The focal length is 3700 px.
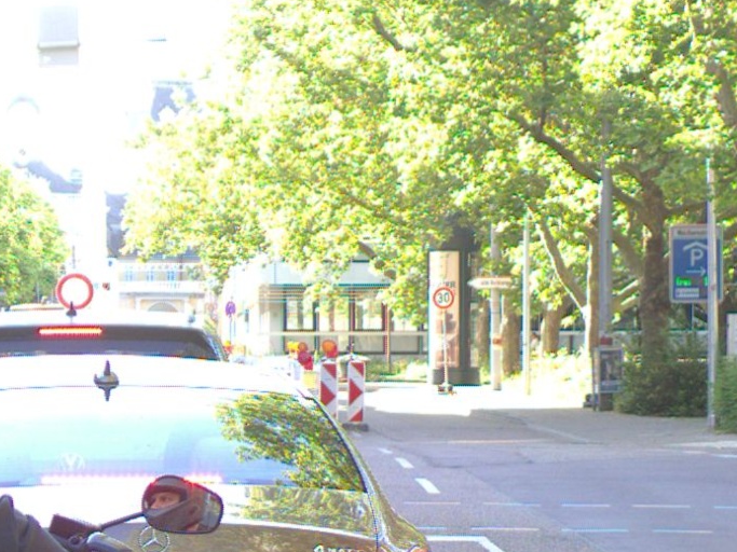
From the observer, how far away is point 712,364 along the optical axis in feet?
235

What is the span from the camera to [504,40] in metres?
70.6

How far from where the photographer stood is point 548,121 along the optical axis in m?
76.0

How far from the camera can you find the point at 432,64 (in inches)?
2982

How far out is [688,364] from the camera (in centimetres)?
7156

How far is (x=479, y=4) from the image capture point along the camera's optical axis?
71.2m

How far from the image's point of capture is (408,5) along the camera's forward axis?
75748mm

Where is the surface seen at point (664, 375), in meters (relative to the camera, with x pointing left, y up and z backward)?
(-5.70, -1.91, -71.60)

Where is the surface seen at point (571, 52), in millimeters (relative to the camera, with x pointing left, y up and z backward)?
(-3935, 4331, -72365)

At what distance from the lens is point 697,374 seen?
235 feet

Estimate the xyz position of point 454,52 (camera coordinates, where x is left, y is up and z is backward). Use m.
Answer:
(-1.68, 4.33, -72.38)

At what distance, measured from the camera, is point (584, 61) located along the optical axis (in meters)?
70.4
